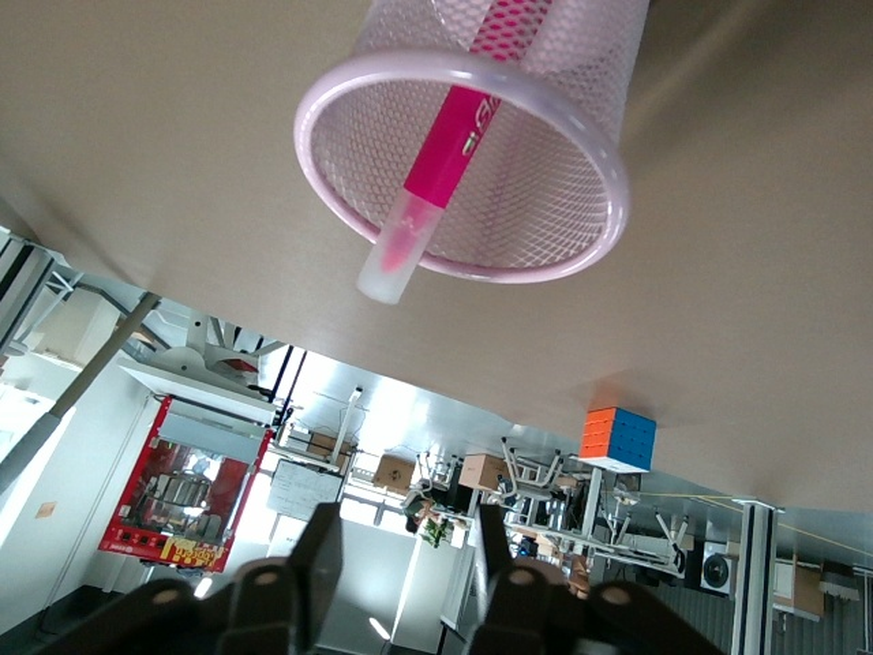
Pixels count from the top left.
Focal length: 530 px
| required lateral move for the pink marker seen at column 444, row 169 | right |
